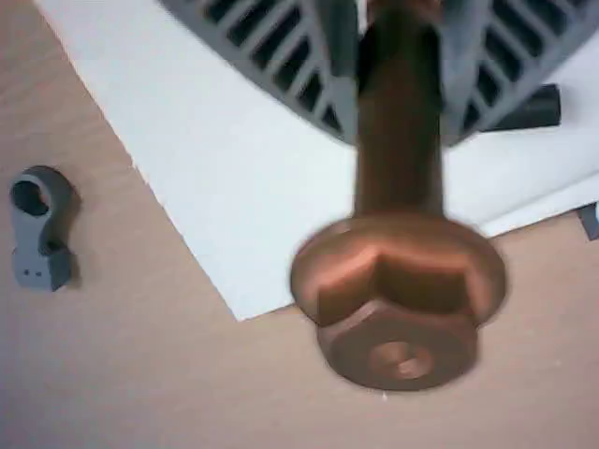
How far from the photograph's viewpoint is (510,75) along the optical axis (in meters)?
0.069

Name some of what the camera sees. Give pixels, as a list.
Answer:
- bolt [401,290]
